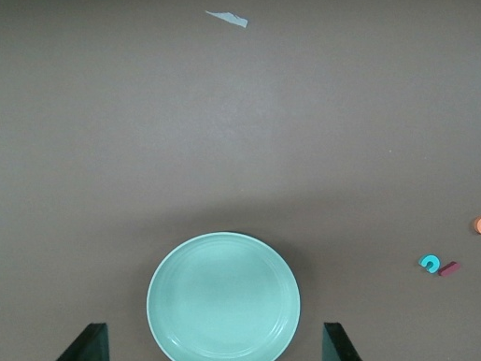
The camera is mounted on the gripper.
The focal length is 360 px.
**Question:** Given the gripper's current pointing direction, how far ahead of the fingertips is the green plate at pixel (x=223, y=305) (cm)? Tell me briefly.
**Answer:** Something like 31 centimetres.

